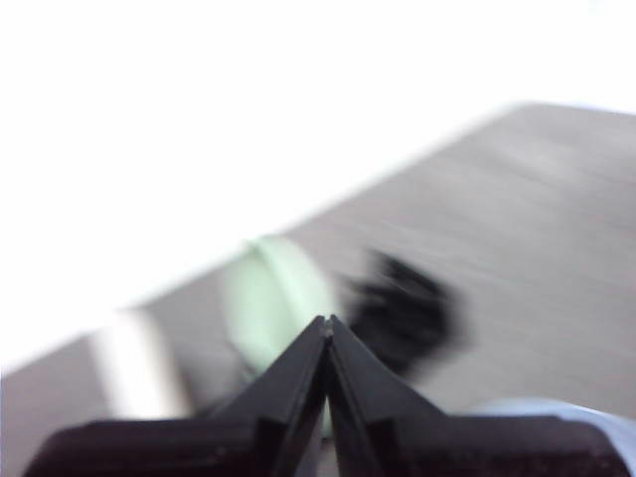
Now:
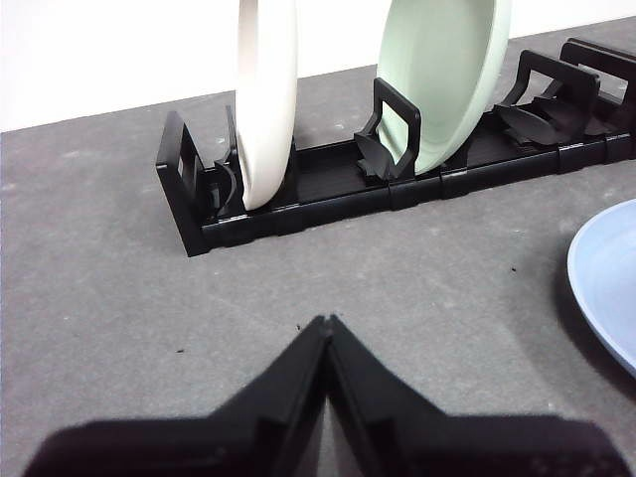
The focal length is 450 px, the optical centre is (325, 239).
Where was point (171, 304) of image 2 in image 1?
out of view
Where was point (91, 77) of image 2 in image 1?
out of view
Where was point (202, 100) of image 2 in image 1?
[66, 346]
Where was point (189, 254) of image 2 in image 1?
out of view
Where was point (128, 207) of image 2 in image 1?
out of view
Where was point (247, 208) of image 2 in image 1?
out of view
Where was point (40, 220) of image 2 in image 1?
out of view
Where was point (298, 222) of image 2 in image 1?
out of view
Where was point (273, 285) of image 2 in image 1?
out of view
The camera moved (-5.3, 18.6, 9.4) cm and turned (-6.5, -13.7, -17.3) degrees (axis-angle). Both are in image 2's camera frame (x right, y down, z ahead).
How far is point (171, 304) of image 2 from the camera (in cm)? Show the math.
Match in image 1: out of view, so can't triangulate
Depth ≈ 31.1 cm
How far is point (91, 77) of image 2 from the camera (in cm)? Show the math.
Match in image 1: out of view, so can't triangulate
Depth ≈ 64.0 cm
